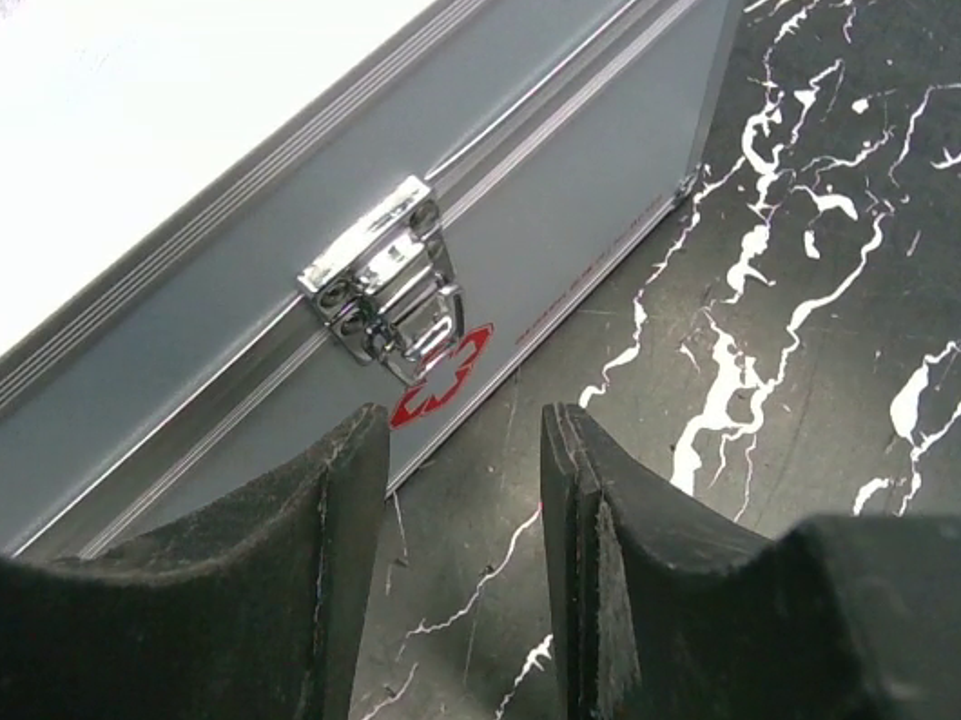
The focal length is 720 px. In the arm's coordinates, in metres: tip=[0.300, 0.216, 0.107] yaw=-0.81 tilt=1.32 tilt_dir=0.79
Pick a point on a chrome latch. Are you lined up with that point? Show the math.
Chrome latch: pixel (381, 287)
Where the gripper would land, going straight down: (502, 504)
Gap right in the picture ≈ -0.010 m
Gap up in the picture ≈ 0.012 m
Picture right, in the arm's axes = (cos(yaw), sin(yaw)) = (cos(-0.81), sin(-0.81)) = (0.689, -0.724)
Picture up, in the arm's axes = (-sin(yaw), cos(yaw)) = (0.724, 0.689)
Move = gap right × picture right + gap up × picture up = -0.010 × (0.689, -0.724) + 0.012 × (0.724, 0.689) = (0.002, 0.016) m
Target = tip + move = (0.300, 0.216) + (0.002, 0.016) = (0.302, 0.232) m
Distance to move = √(0.002² + 0.016²) = 0.016 m
Lined up (within 0.02 m)? 0.016 < 0.02, so yes
